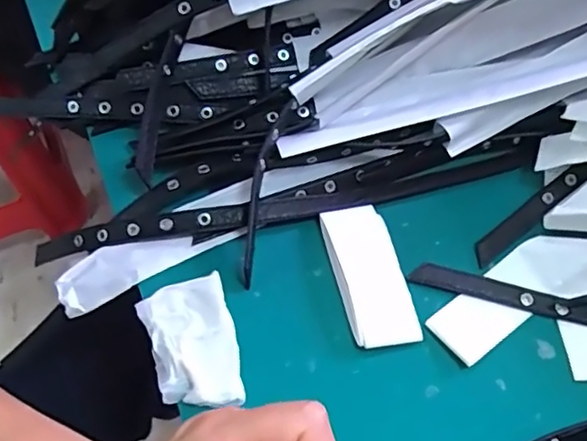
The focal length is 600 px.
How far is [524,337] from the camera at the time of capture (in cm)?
47.2

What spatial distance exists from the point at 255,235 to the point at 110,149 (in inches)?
6.51

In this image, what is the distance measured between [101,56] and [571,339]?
0.47 m

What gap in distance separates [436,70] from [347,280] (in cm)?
22.2

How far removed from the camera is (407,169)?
1.763ft

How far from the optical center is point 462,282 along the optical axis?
0.49 m

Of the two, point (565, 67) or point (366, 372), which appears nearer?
point (366, 372)

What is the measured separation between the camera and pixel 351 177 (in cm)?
52.7

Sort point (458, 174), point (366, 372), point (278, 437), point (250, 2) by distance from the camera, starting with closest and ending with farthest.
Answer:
point (278, 437), point (366, 372), point (250, 2), point (458, 174)

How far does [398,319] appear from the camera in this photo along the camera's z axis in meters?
0.47

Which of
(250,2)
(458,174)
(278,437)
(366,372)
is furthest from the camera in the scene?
(458,174)

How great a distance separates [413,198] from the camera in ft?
1.74

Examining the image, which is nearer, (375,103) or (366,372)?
(366,372)

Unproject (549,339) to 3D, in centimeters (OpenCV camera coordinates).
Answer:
(20.4, 9.4, 47.2)

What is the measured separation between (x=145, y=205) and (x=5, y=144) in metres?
0.68

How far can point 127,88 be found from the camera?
0.54 m

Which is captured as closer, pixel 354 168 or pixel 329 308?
pixel 329 308

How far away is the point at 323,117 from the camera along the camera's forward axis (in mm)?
521

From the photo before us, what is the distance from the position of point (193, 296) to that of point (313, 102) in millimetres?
197

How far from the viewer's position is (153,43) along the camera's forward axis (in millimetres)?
530

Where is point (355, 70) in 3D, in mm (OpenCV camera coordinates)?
(54, -130, 521)

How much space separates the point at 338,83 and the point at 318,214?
0.386 ft

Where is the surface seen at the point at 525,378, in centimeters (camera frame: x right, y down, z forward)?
(17.8, 12.1, 45.6)
